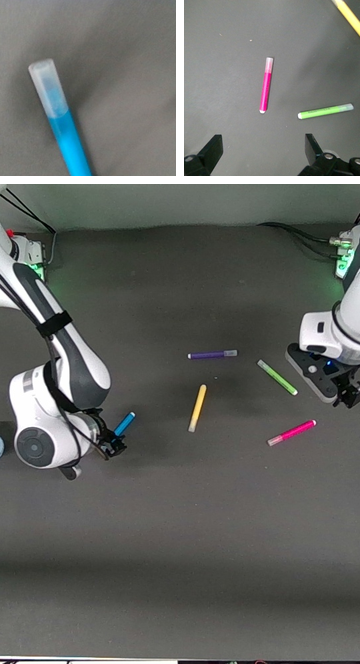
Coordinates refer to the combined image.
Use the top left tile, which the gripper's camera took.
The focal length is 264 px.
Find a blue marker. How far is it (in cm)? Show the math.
Pixel: (64, 136)
Opposite edges: (55, 137), (77, 130)
Span in pixels = sqrt((77 - 55)**2 + (137 - 130)**2) = 23 px
Actual span ~ 1.7 cm
Depth = focal length * actual span / span in pixels = 264 * 1.7 / 23 = 19.5 cm
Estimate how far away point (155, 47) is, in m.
0.177
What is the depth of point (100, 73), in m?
0.177
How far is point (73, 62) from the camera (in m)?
0.168
